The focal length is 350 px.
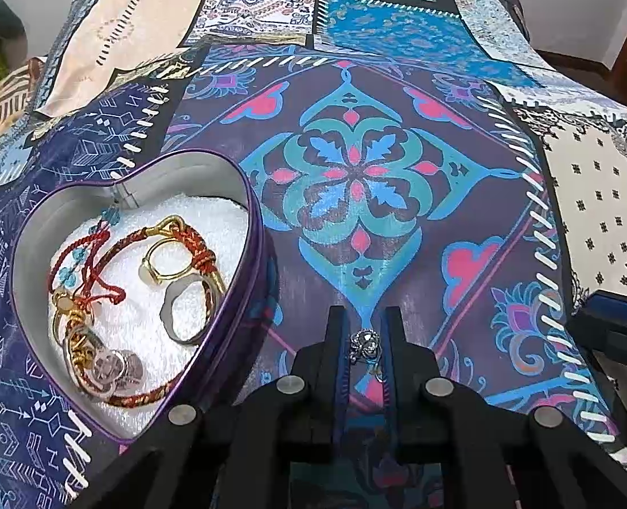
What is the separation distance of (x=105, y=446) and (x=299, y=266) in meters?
0.10

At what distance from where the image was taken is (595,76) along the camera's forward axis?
1336 mm

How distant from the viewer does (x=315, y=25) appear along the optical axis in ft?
1.25

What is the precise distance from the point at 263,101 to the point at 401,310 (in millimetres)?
121

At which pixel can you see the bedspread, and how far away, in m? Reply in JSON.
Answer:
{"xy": [355, 182], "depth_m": 0.145}

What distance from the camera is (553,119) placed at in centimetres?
17.3

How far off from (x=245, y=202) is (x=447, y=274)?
0.08 meters

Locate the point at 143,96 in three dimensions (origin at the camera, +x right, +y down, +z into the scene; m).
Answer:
(-0.104, -0.089, 0.176)

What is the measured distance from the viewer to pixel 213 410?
3.01 inches

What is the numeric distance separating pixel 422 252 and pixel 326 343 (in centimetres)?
5.9

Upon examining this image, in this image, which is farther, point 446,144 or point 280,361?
point 446,144

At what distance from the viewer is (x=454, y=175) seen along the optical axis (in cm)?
14.4

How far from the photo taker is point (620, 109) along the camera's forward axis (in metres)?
0.22

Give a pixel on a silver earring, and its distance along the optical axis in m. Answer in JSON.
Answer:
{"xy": [365, 344], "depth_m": 0.119}

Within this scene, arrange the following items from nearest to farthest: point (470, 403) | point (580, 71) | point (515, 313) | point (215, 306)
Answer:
point (470, 403)
point (215, 306)
point (515, 313)
point (580, 71)

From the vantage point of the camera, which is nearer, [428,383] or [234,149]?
[428,383]

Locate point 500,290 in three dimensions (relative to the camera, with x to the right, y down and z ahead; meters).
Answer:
(0.077, 0.016, 0.131)

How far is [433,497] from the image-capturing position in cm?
9.1

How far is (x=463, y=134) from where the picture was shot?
15.7 cm
